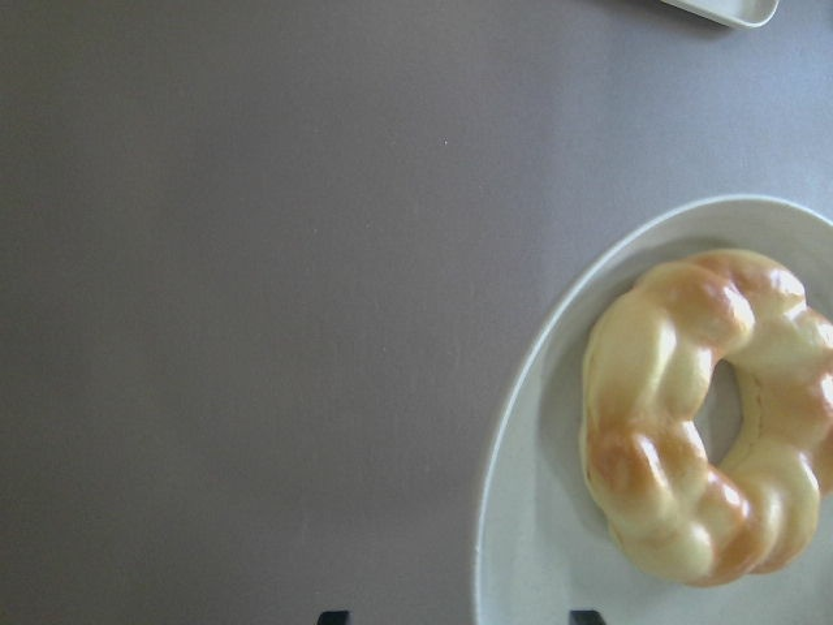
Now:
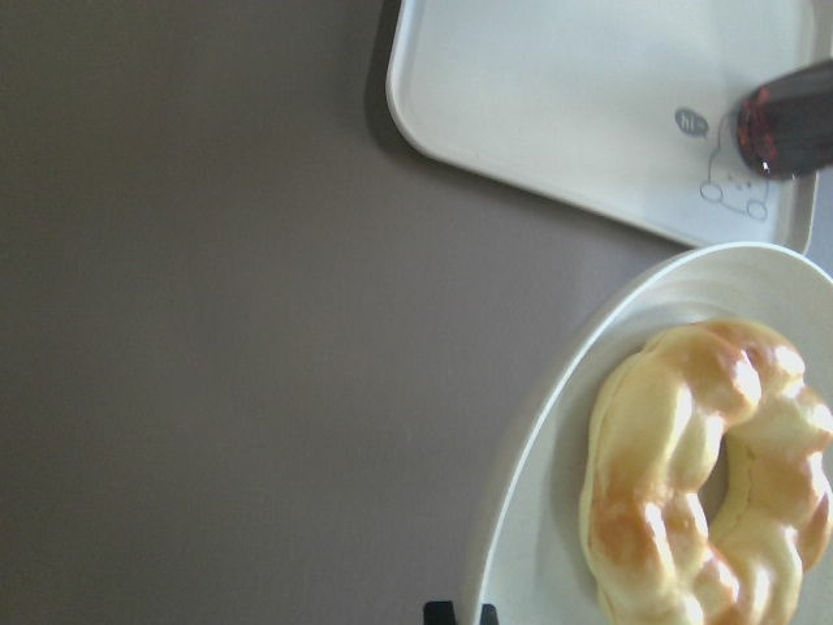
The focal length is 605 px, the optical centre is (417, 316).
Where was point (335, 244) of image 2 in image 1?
[335, 156]
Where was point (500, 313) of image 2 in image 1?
[514, 222]
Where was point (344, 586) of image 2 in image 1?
[382, 519]
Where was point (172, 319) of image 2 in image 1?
[169, 247]
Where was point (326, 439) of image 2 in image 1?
[347, 366]
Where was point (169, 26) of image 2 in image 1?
out of view
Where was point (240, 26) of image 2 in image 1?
out of view
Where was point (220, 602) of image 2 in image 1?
[255, 546]
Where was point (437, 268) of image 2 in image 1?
[445, 178]
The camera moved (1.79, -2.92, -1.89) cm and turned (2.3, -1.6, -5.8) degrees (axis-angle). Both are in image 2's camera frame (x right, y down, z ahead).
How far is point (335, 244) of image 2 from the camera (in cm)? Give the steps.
In image 1: (335, 156)
Lens distortion: small
Corrected for the turn = (335, 156) rotated by (-2.3, 1.6, 5.8) degrees = (368, 176)
Shift in y = 176 - 244 = -68 px
Pixels from centre = 176 - 316 = -140 px
Depth = (focal length * move down - pixels from centre * move ahead) / shift = (605 * (-2.92) - (-140) * (-1.89)) / (-68) = (-1766.6 - 264.6) / (-68) = -2031.2 / (-68) = 29.9 cm
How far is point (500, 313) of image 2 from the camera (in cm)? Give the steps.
In image 1: (514, 222)
Lens distortion: small
Corrected for the turn = (514, 222) rotated by (-2.3, 1.6, 5.8) degrees = (539, 257)
Shift in y = 257 - 313 = -56 px
Pixels from centre = 257 - 316 = -59 px
Depth = (focal length * move down - pixels from centre * move ahead) / shift = (605 * (-2.92) - (-59) * (-1.89)) / (-56) = (-1766.6 - 111.51) / (-56) = -1878.11 / (-56) = 33.5 cm
